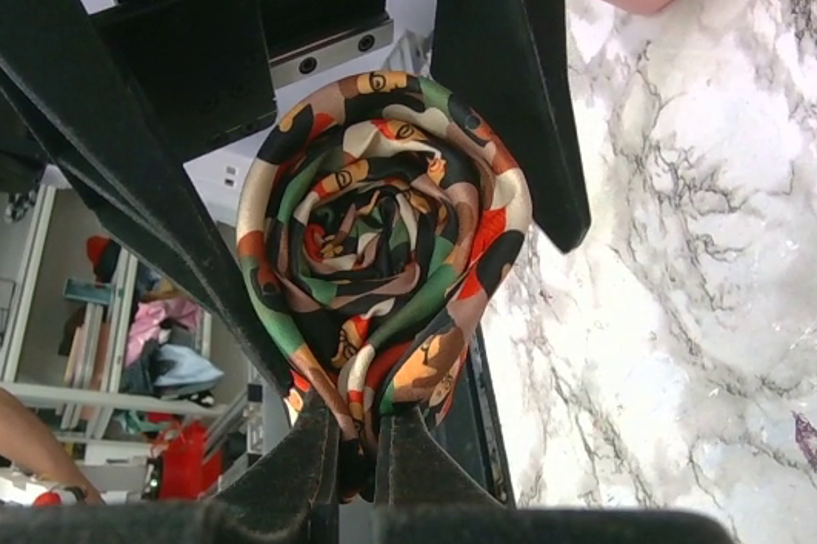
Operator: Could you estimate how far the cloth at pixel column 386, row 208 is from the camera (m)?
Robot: That's 0.140 metres.
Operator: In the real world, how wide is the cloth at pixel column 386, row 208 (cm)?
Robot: Somewhere near 5.5 centimetres.
